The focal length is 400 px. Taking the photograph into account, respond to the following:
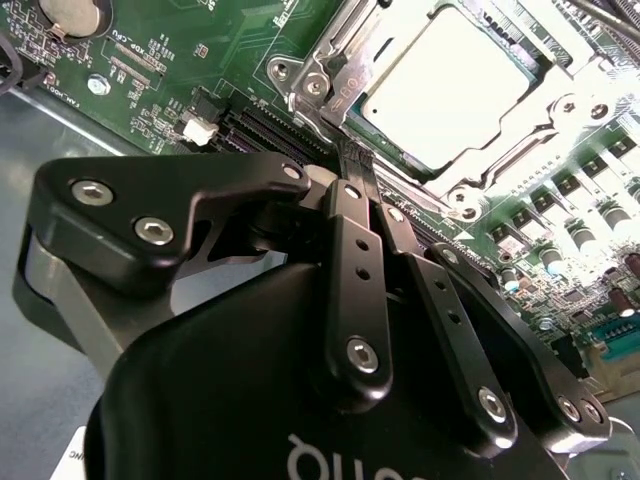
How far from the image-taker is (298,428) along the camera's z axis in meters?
0.06

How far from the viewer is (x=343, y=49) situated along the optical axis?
0.414 feet

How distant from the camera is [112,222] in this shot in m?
0.07

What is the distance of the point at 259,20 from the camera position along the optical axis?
0.13 m

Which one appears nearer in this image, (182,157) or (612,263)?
(182,157)

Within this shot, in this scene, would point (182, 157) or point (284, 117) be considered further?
point (284, 117)

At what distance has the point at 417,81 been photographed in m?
0.13

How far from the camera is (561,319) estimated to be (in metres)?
0.20

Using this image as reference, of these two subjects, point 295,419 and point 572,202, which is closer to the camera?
point 295,419

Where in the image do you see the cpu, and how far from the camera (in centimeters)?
(455, 84), 12.8 centimeters

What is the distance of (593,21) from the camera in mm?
118

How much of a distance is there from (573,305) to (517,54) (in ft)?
0.44

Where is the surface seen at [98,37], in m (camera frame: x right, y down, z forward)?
(-0.077, -0.071, 0.138)

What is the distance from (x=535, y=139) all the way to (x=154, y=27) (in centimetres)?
13.8

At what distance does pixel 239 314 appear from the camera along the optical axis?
73 millimetres

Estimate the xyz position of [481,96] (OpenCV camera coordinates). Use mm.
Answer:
(54, -47, 130)

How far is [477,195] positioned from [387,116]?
0.165 feet

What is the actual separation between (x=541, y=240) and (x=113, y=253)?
6.69 inches
